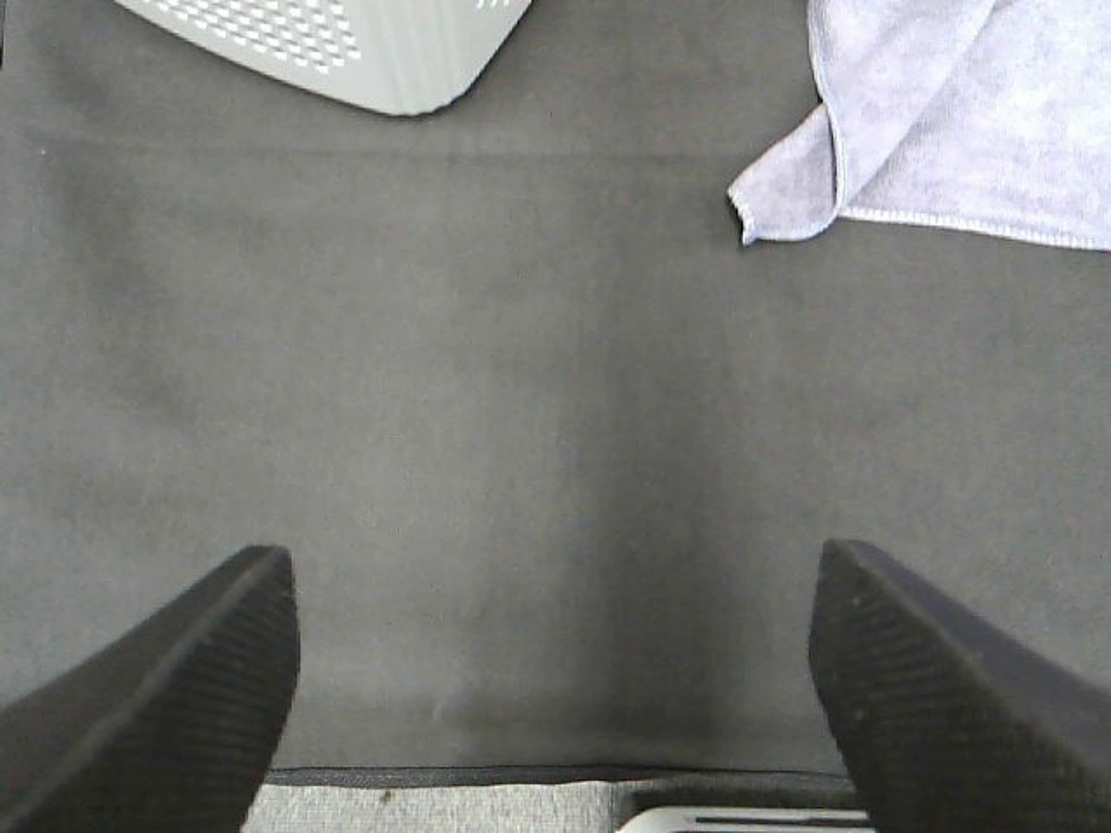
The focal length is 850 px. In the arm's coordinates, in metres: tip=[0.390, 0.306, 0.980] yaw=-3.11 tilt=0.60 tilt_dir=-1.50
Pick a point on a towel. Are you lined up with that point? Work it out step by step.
Towel: at (962, 117)
Spot straight below the gripper: (550, 588)
Offset right in the image ≈ 0.198 m
Offset up in the image ≈ 0.228 m
Image right, in the arm's axes = (cos(yaw), sin(yaw)) = (cos(-3.11), sin(-3.11)) = (-1.000, -0.032)
Image up, in the arm's axes = (-sin(yaw), cos(yaw)) = (0.032, -1.000)
Move = offset right × image right + offset up × image up = 0.198 × (-1.000, -0.032) + 0.228 × (0.032, -1.000) = (-0.191, -0.234) m
Goal = tip + move = (0.390, 0.306) + (-0.191, -0.234) = (0.199, 0.072) m
Distance to move = √((-0.191)² + (-0.234)²) = 0.302 m
Lined up (within 0.02 m)? 0.302 ≥ 0.02, so no
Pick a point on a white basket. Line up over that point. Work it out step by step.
White basket: at (387, 56)
Spot straight below the gripper: (550, 588)
Offset right in the image ≈ -0.073 m
Offset up in the image ≈ 0.220 m
Image right, in the arm's axes = (cos(yaw), sin(yaw)) = (cos(-3.11), sin(-3.11)) = (-1.000, -0.032)
Image up, in the arm's axes = (-sin(yaw), cos(yaw)) = (0.032, -1.000)
Move = offset right × image right + offset up × image up = -0.073 × (-1.000, -0.032) + 0.220 × (0.032, -1.000) = (0.080, -0.218) m
Goal = tip + move = (0.390, 0.306) + (0.080, -0.218) = (0.470, 0.088) m
Distance to move = √(0.080² + (-0.218)²) = 0.232 m
Already lined up (within 0.02 m)? 0.232 ≥ 0.02, so no
